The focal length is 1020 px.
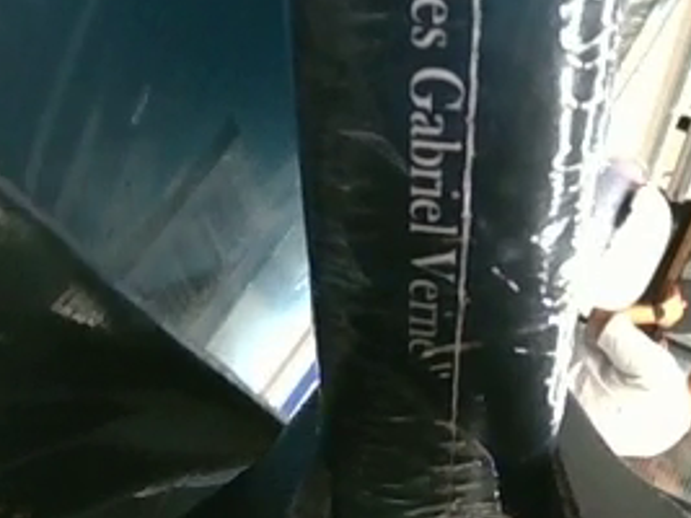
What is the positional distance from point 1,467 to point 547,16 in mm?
64

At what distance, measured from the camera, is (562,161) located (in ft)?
0.28

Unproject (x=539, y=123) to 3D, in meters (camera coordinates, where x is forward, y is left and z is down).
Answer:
(0.081, -0.016, -0.011)

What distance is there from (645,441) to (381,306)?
122.81 inches

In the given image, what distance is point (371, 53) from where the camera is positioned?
3.06 inches

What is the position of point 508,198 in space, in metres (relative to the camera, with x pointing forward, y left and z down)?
(0.085, -0.014, -0.005)

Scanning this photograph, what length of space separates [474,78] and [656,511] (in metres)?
0.04

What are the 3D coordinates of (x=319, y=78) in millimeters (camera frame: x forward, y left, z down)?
(81, 2, -14)

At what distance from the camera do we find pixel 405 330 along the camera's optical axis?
0.309 feet

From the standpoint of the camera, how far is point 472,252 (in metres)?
0.09

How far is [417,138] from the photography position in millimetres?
82

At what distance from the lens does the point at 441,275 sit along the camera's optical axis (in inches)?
3.53

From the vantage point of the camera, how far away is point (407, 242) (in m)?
0.09

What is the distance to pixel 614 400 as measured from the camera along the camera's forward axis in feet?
9.62

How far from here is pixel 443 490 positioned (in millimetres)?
107
